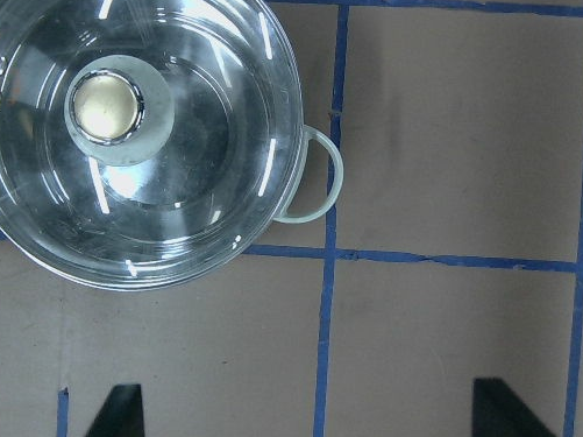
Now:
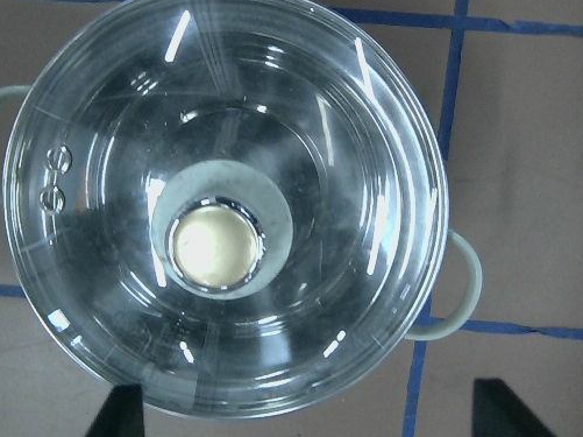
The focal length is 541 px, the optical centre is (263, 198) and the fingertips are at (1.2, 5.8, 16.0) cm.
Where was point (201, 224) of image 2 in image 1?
[96, 89]
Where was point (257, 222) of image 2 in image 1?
[140, 94]
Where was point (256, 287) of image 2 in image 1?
[145, 151]
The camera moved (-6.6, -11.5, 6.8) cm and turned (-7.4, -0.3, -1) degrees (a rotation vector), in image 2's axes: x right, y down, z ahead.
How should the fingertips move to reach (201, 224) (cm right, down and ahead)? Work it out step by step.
Same point in image 1: (96, 89)
Lens distortion: small
Without the rotation = (96, 89) rotated by (7.4, 0.3, 1) degrees = (96, 11)
Parallax in y = 11 − 224 = -213 px
Pixels from centre = 11 − 198 = -187 px
Depth = (focal length × move down − pixels from centre × move ahead) ÷ parallax = (541 × (-11.5) − (-187) × 6.8) ÷ (-213) = (-6221.5 − (-1271.6)) ÷ (-213) = -4949.9 ÷ (-213) = 23.2 cm
Right of the camera = (x − centre x) × depth ÷ focal length = (201 − 263) × 23.2 ÷ 541 = -2.7 cm
Down from the camera = (y − centre y) × depth ÷ focal length = (224 − 198) × 23.2 ÷ 541 = 1.1 cm
From the fingertips = (right, down, depth) − fingertips = (-2.7, 1.1, 23.2) − (1.2, 5.8, 16.0) = (-3.9, -4.7, 7.2) cm
Between the fingers? no
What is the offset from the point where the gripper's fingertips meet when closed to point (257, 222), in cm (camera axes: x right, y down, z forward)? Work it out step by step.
Same point in image 1: (140, 94)
Lens distortion: small
Without the rotation = (140, 94) rotated by (7.4, 0.3, 1) degrees = (141, 17)
Parallax in y = 17 − 222 = -205 px
Pixels from centre = 17 − 198 = -181 px
Depth = (focal length × move down − pixels from centre × move ahead) ÷ parallax = (541 × (-11.5) − (-181) × 6.8) ÷ (-205) = (-6221.5 − (-1230.8)) ÷ (-205) = -4990.7 ÷ (-205) = 24.3 cm
Right of the camera = (x − centre x) × depth ÷ focal length = (257 − 263) × 24.3 ÷ 541 = -0.3 cm
Down from the camera = (y − centre y) × depth ÷ focal length = (222 − 198) × 24.3 ÷ 541 = 1.1 cm
From the fingertips = (right, down, depth) − fingertips = (-0.3, 1.1, 24.3) − (1.2, 5.8, 16.0) = (-1.5, -4.7, 8.3) cm
Between the fingers? no
